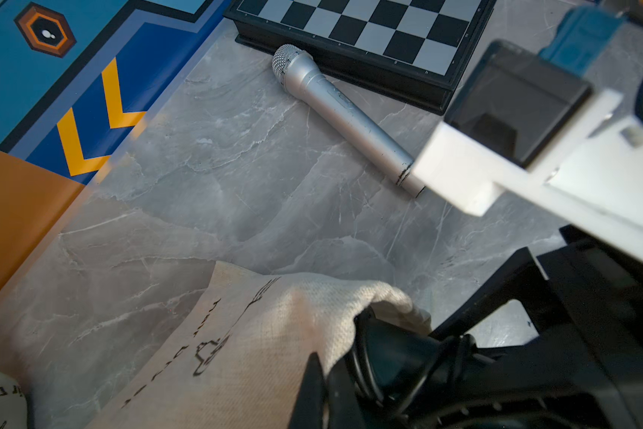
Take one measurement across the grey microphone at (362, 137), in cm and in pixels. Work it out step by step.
Physical span ≈ 22.8 cm
Opposite edges: (276, 51), (418, 193)
Apparent span = sqrt((418 - 276)^2 + (193 - 51)^2) = 201 px
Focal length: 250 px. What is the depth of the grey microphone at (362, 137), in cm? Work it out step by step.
Depth = focal length * physical span / apparent span = 250 * 22.8 / 201 = 28.4 cm
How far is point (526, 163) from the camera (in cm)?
7.6
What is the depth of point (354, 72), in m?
0.313
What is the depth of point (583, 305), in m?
0.084
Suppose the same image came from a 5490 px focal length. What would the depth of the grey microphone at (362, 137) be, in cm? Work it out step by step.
Depth = focal length * physical span / apparent span = 5490 * 22.8 / 201 = 622.7 cm
